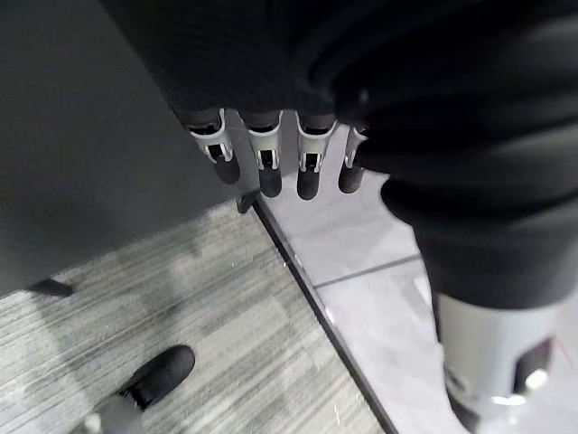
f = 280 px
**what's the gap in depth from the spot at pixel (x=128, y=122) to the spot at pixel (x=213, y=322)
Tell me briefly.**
47.8 centimeters.

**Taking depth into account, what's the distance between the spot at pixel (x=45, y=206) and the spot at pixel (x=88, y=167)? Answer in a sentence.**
I'd say 3.6 centimeters.

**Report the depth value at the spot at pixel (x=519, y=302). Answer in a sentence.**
I'd say 6.6 centimeters.

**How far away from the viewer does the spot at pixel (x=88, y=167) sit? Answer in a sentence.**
It's about 14.0 centimeters away.

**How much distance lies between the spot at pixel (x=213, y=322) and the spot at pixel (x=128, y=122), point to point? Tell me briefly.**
Just about 54.3 centimeters.

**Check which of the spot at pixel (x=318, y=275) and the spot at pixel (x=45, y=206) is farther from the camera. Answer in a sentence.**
The spot at pixel (x=318, y=275) sits farther back.

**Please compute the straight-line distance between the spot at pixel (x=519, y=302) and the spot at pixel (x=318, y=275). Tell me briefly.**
~60.6 centimeters

